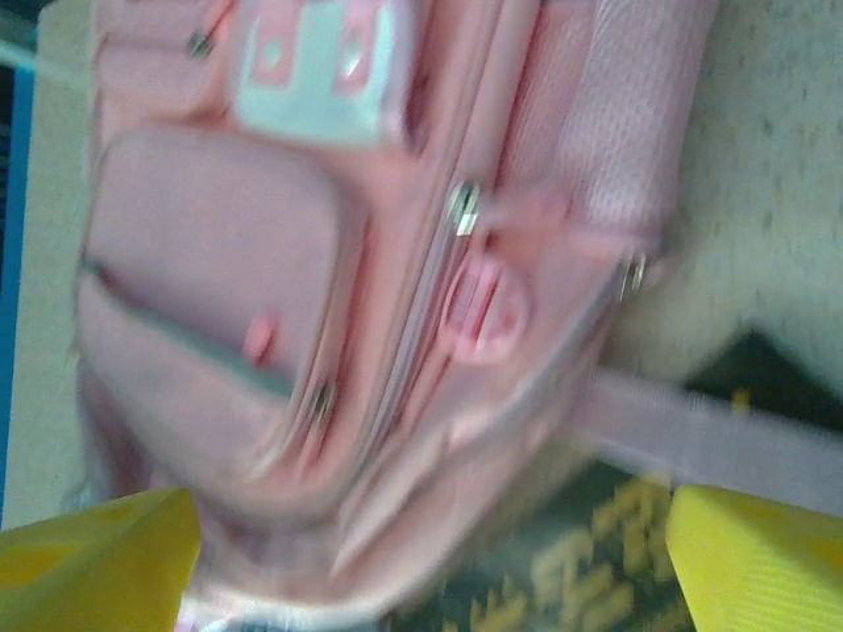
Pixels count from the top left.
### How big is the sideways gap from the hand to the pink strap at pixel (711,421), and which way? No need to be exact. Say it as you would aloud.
nine centimetres to the right

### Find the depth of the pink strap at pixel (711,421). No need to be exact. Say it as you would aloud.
sixteen centimetres

